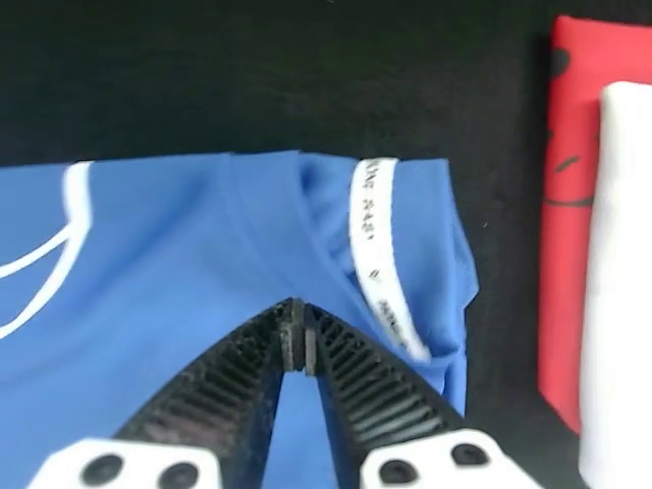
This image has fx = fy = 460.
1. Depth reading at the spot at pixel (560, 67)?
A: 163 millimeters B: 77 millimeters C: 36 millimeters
A
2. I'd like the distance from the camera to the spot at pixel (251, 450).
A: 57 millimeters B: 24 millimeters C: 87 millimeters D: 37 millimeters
C
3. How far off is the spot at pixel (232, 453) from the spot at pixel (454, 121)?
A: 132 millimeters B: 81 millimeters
A
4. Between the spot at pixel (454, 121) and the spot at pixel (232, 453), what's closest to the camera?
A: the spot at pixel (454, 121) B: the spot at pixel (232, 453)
B
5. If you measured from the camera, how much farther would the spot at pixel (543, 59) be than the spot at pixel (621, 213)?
22 millimeters
